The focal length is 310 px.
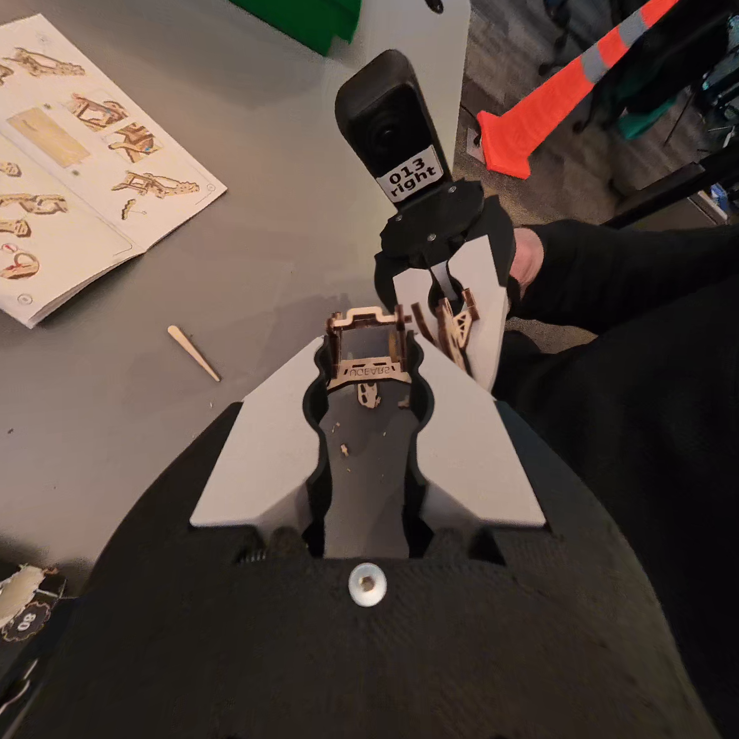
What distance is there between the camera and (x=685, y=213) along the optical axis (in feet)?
5.74

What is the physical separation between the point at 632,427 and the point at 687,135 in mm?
4432

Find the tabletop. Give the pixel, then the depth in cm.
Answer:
(256,256), 27.2 cm

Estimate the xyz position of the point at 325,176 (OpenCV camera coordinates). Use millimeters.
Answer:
(-45, -196, 314)

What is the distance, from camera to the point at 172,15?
27.0 centimetres

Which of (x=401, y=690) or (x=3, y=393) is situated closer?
(x=401, y=690)

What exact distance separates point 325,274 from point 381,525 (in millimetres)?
241

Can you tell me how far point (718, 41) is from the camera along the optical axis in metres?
1.60

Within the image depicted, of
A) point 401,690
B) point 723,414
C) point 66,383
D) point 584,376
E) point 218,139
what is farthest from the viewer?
point 218,139

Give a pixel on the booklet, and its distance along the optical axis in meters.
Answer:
[100,168], 0.228 meters

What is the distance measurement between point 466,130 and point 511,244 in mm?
1752

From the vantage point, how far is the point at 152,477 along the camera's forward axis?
8.54 inches

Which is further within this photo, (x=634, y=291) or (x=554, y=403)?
(x=634, y=291)

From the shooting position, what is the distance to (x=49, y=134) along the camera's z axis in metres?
0.22

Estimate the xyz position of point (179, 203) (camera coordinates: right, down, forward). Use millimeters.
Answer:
(-153, -134, 250)

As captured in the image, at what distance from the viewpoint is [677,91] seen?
6.108 ft

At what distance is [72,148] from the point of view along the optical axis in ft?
0.73

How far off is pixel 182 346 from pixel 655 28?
263.8 centimetres

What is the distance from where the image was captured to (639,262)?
0.28m

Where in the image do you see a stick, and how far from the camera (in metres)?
[193, 352], 0.235 metres
